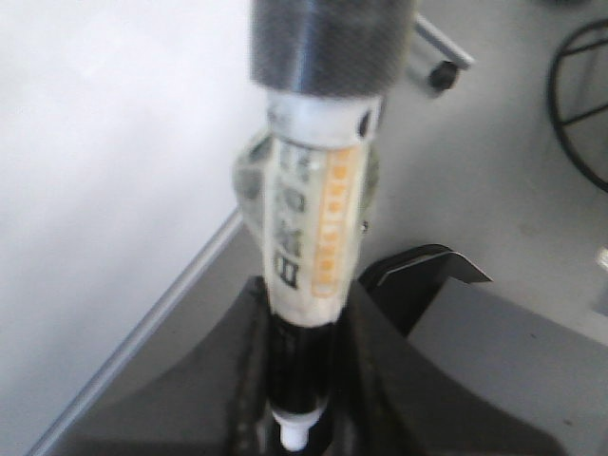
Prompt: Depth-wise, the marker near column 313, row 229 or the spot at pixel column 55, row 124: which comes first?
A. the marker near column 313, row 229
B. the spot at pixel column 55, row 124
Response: A. the marker near column 313, row 229

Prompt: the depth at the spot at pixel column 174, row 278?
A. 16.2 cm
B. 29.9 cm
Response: B. 29.9 cm

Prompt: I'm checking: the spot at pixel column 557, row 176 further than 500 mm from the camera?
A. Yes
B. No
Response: A. Yes

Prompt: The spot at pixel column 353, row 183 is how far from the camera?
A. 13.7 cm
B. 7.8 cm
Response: B. 7.8 cm

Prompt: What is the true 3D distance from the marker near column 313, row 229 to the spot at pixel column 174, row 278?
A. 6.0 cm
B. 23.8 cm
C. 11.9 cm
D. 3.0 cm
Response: B. 23.8 cm

